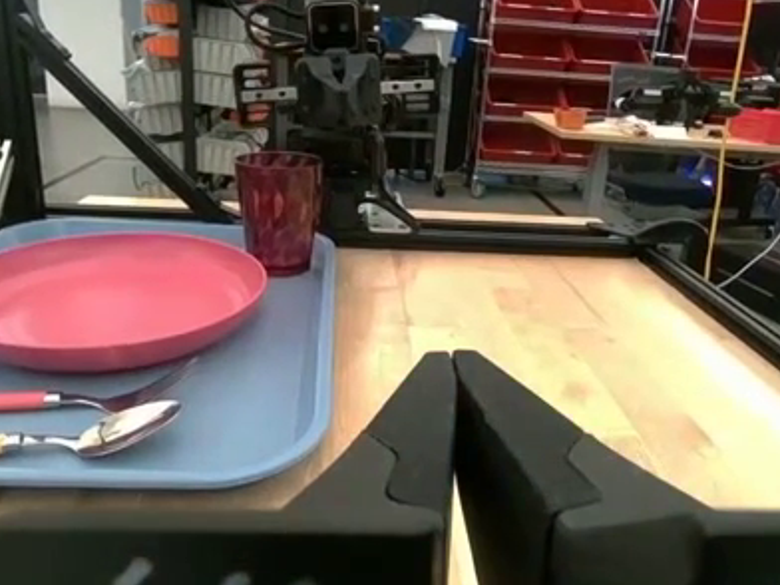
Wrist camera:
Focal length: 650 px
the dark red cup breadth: 7 cm
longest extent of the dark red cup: 12 cm
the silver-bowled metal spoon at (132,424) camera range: 36 cm
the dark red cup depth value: 60 cm
